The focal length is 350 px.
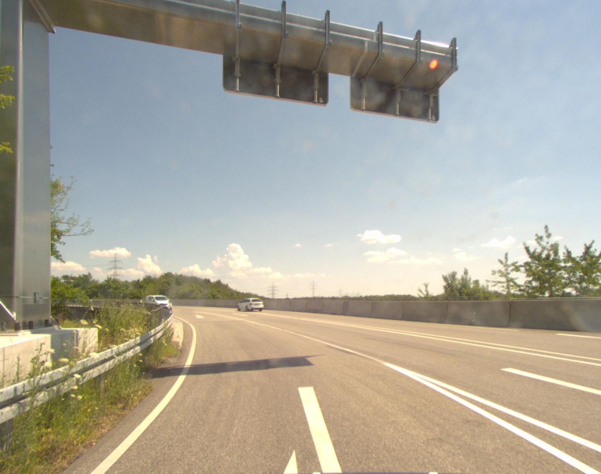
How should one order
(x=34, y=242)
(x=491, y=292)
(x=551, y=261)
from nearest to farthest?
1. (x=34, y=242)
2. (x=551, y=261)
3. (x=491, y=292)

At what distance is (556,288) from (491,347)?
11.1 m

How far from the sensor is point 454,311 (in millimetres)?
16732

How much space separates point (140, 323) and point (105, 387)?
233 inches

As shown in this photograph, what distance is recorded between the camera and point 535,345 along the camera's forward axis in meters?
9.35

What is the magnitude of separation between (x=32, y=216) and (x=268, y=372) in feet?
18.8

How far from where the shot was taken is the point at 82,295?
16.7 metres

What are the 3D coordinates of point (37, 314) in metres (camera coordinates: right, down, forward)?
(-5.44, 1.64, 7.30)

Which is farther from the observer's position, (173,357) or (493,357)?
(173,357)

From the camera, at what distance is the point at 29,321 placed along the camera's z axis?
693 centimetres

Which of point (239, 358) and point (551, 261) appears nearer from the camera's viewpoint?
point (239, 358)

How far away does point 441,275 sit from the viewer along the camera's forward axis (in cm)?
2376

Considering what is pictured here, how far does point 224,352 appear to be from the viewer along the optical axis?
34.4 feet

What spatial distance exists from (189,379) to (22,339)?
10.1 ft

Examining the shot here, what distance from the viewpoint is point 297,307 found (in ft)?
117

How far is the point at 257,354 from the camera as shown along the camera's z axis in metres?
10.0

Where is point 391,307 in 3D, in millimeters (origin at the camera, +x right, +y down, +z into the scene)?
(5959, 4549, 21492)

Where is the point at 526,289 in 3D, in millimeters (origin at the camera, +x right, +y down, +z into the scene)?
(13179, 3009, 19212)

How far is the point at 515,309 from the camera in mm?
13844

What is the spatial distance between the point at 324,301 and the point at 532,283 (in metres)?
17.2

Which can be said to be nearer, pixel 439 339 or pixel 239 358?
pixel 239 358

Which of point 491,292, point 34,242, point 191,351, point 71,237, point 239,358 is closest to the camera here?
point 34,242

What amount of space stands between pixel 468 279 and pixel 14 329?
23.2m
